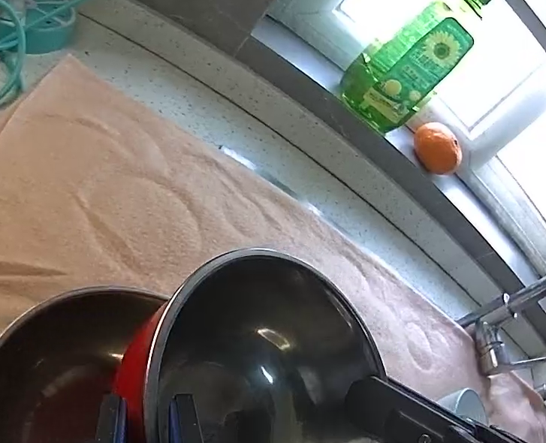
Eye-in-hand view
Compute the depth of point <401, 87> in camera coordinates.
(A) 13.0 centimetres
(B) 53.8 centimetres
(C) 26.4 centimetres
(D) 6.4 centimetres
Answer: B
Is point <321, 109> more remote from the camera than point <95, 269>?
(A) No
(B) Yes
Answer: B
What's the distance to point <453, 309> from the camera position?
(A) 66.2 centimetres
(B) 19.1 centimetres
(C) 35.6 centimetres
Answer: A
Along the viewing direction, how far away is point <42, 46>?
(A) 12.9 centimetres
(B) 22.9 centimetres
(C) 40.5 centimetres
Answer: C
